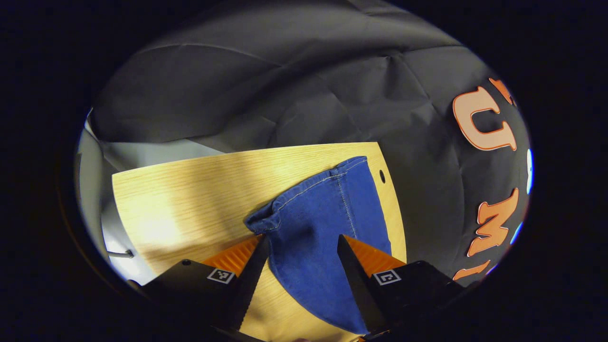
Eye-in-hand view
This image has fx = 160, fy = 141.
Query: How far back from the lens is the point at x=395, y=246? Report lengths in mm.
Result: Maybe 491 mm.
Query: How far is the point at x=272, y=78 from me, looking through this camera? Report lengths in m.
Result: Its depth is about 0.436 m.
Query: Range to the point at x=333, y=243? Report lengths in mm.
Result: Close to 213 mm.
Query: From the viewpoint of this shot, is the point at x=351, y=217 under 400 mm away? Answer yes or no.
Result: Yes.
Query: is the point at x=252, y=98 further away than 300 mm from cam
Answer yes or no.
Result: Yes.
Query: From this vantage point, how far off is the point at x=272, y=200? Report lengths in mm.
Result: Depth: 166 mm.
